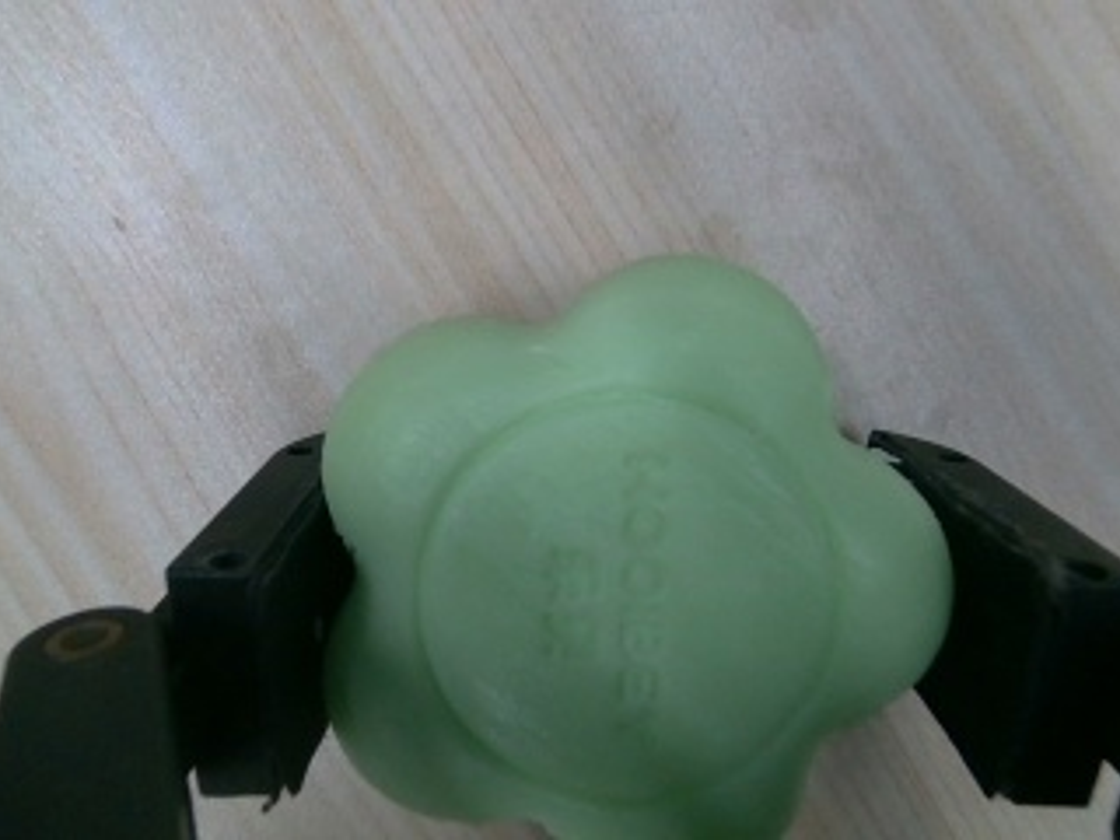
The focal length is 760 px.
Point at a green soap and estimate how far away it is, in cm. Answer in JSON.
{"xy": [649, 600], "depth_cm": 6.4}
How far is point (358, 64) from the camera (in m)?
0.098
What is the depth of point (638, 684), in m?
0.064
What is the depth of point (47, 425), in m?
0.103
